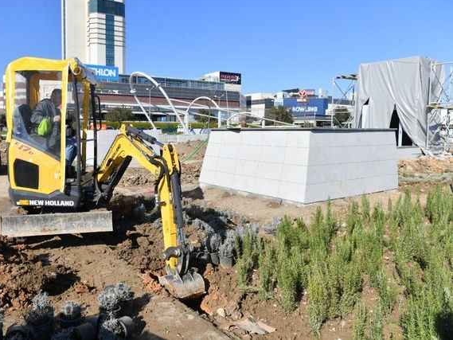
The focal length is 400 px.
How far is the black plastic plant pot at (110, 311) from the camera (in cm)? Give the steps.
Endpoints: (98, 309), (122, 308)
True size ≈ 22.6 cm
Size in pixels = √((122 - 98)² + (309 - 308)²) = 24 px
Distance from the camera = focal length × true size / size in pixels = 400 × 22.6 / 24 = 376.7 cm
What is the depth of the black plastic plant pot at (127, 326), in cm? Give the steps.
Endpoints: (123, 316), (131, 338)
True size ≈ 21.4 cm
Size in pixels = √((131 - 123)² + (338 - 316)²) = 23 px
Distance from the camera = focal length × true size / size in pixels = 400 × 21.4 / 23 = 372.2 cm
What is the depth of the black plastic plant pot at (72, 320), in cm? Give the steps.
Endpoints: (57, 316), (84, 316)
True size ≈ 24.0 cm
Size in pixels = 84 - 57 = 27 px
Distance from the camera = focal length × true size / size in pixels = 400 × 24.0 / 27 = 355.6 cm
